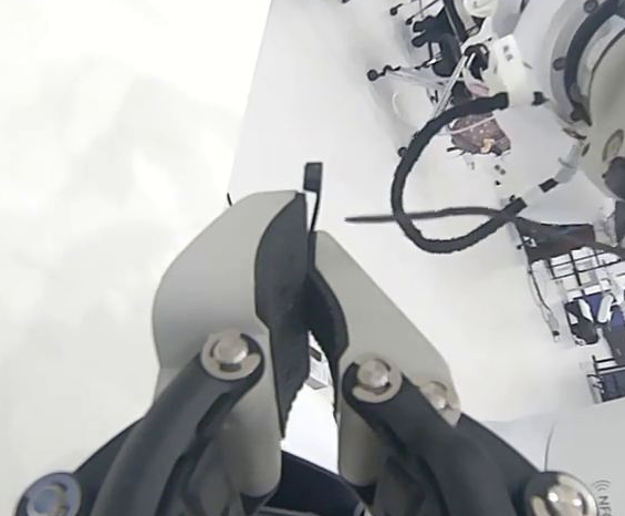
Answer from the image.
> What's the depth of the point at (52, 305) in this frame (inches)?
Depth: 10.3 inches.
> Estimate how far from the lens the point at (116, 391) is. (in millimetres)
281 millimetres from the camera.
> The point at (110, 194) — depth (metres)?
Somewhere near 0.316 metres.
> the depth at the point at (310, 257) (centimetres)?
Close to 12.2 centimetres.
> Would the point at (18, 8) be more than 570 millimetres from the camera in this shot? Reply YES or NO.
NO
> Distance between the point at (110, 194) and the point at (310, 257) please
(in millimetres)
Close to 232 millimetres.
